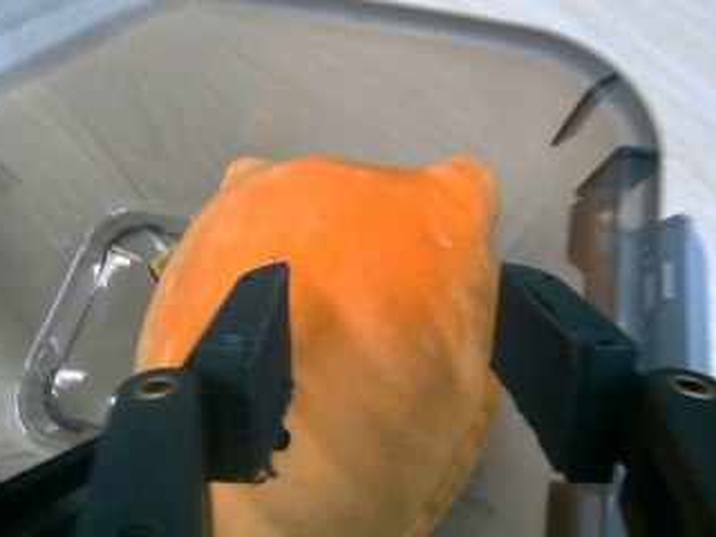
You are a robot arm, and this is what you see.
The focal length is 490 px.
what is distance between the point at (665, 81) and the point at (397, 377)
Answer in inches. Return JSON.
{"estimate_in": 10.6}
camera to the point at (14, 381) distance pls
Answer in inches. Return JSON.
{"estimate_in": 9.0}
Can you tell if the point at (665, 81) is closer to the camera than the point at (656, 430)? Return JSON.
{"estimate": false}
